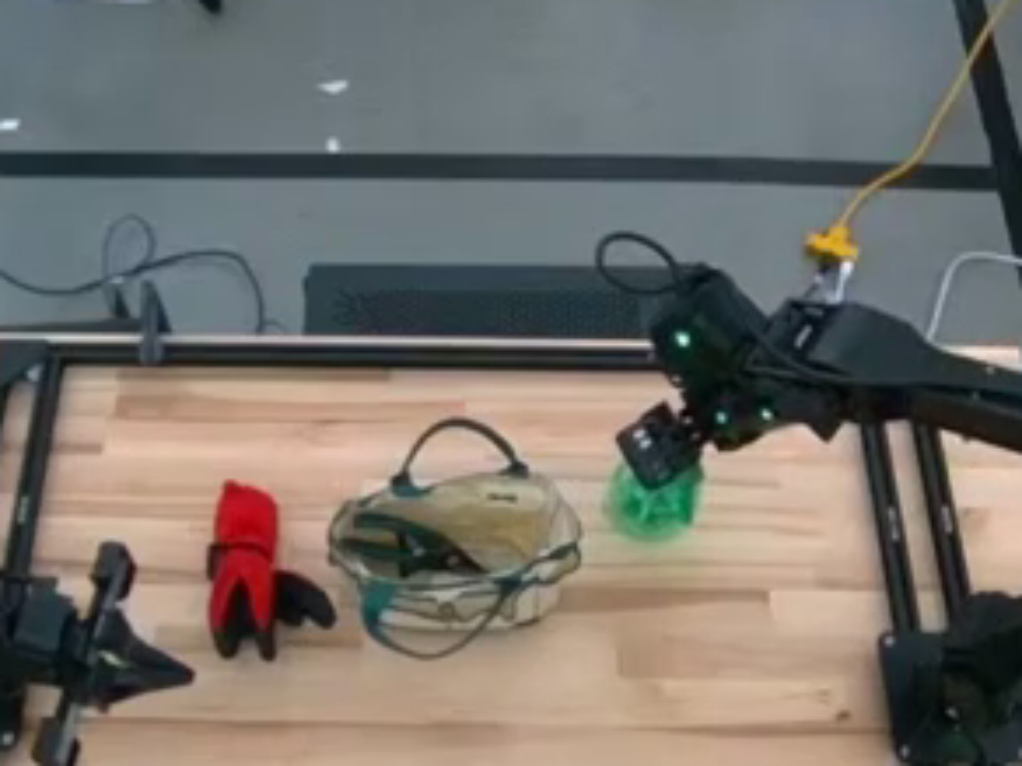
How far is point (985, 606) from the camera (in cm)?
90.6
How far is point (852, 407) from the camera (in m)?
0.759
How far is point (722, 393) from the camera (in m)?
0.870
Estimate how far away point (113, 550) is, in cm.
87.7
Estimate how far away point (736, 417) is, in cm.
86.3
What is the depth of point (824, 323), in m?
0.767
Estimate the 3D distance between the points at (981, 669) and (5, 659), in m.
0.771
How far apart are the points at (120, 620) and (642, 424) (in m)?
0.443
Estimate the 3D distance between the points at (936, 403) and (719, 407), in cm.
18.6
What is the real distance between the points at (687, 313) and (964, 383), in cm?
19.1
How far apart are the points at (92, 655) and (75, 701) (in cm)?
3.8
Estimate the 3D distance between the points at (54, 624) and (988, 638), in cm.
71.9
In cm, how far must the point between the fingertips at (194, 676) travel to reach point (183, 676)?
0.9
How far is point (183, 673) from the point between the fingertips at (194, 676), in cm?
1.0
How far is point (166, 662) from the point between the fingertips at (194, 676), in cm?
2.4
